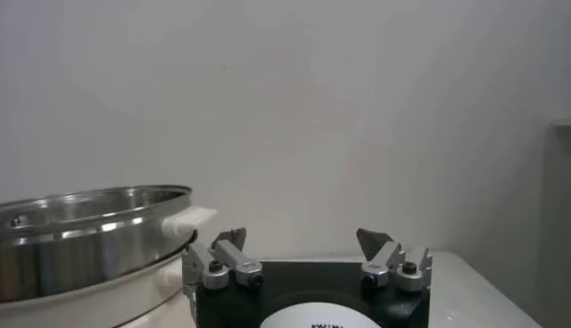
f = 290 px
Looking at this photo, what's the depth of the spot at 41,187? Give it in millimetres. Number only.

748

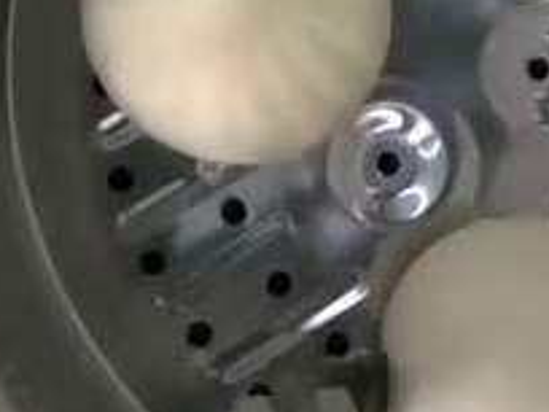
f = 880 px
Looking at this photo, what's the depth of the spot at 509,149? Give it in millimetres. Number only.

247

